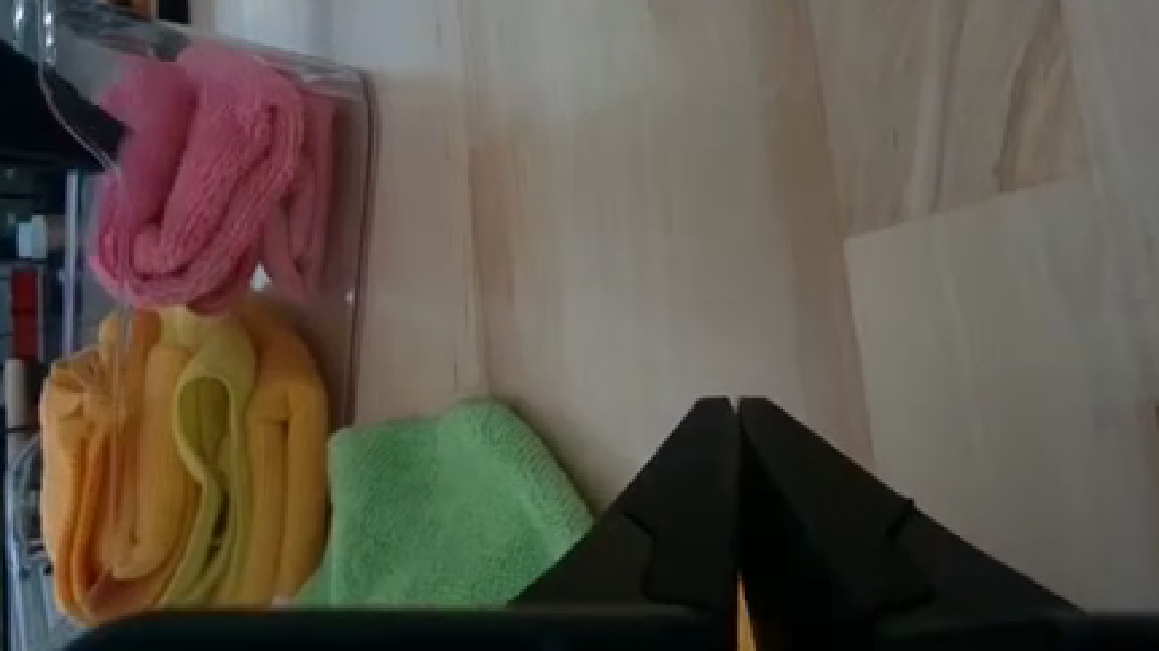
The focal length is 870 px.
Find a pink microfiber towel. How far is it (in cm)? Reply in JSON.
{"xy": [213, 208], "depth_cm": 30.6}
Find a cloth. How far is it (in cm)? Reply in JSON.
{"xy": [458, 512], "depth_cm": 25.0}
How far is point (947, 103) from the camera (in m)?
0.144
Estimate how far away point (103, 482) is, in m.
0.316
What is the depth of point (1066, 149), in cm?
12.9
